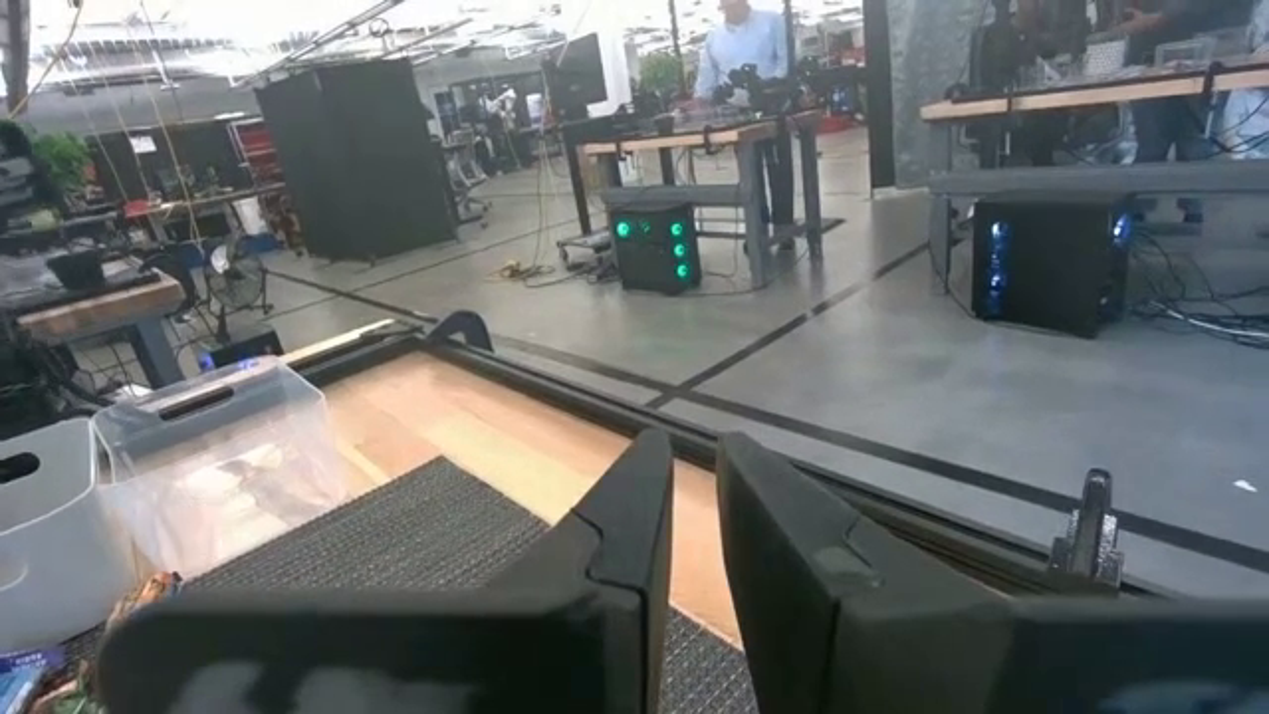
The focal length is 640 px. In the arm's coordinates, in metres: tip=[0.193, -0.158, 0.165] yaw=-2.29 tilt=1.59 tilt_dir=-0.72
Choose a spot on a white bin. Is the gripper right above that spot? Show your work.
White bin: pixel (68, 576)
Where the gripper would land: below the image
Gap right in the image ≈ -0.366 m
Gap up in the image ≈ 0.205 m
Image right, in the arm's axes = (cos(yaw), sin(yaw)) = (cos(-2.29), sin(-2.29)) = (-0.659, -0.752)
Image up, in the arm's axes = (-sin(yaw), cos(yaw)) = (0.752, -0.659)
Move = gap right × image right + gap up × image up = -0.366 × (-0.659, -0.752) + 0.205 × (0.752, -0.659) = (0.395, 0.140) m
New position = tip + move = (0.193, -0.158) + (0.395, 0.140) = (0.588, -0.018) m
Length of the move = √(0.395² + 0.140²) = 0.419 m
Lined up (within 0.02 m)? 0.419 ≥ 0.02, so no
